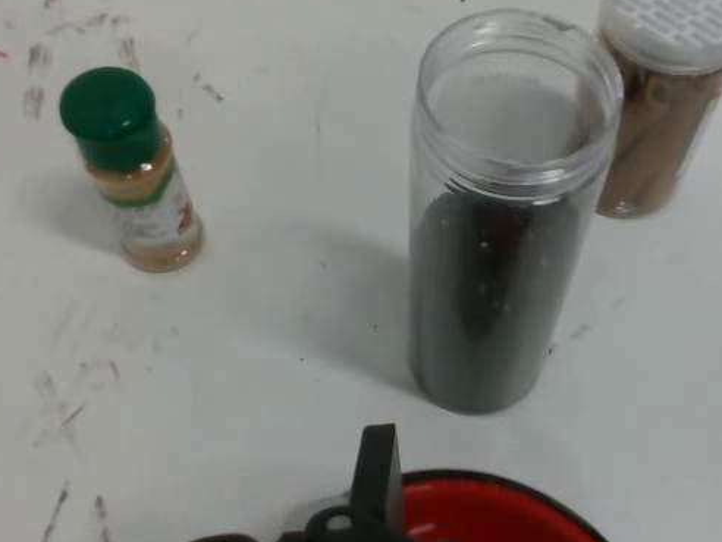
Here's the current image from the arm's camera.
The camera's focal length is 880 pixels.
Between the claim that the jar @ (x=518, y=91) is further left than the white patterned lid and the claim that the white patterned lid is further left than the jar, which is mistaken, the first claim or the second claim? the second claim
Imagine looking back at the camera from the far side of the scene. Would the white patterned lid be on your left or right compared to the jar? left
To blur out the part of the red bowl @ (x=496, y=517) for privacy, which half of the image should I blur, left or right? right
